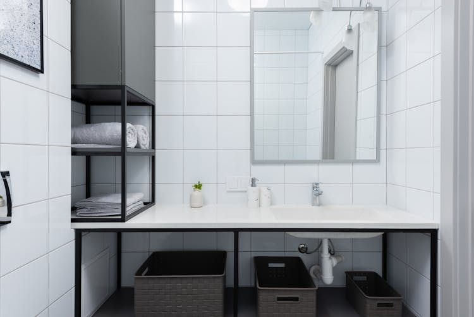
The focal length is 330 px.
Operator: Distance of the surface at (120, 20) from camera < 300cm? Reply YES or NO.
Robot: YES
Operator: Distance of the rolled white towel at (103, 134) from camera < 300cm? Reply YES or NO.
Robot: YES
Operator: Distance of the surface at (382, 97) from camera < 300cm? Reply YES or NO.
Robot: YES
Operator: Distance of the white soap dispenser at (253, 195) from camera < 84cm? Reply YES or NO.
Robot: NO
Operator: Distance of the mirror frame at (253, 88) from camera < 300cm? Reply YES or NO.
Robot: YES
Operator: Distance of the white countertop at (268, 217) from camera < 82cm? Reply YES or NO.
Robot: NO
